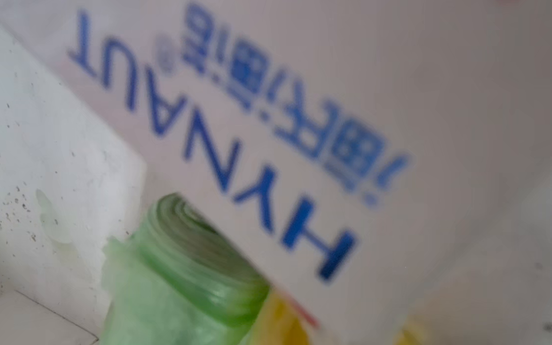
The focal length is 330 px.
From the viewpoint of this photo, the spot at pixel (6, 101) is 17.5 centimetres away.
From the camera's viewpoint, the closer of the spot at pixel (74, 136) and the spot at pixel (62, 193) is the spot at pixel (74, 136).
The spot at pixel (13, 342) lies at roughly 23.7 centimetres from the camera.
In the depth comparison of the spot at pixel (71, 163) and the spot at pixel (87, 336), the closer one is the spot at pixel (71, 163).
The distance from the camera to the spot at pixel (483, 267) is 6.3 centimetres.
